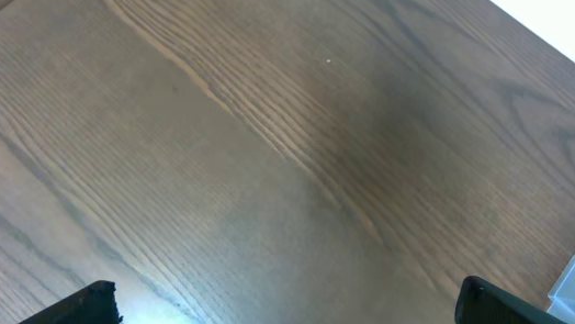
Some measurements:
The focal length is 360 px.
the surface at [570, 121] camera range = 44.5 centimetres.
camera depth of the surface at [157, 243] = 36.5 centimetres.
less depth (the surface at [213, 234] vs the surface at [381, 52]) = The surface at [213, 234].
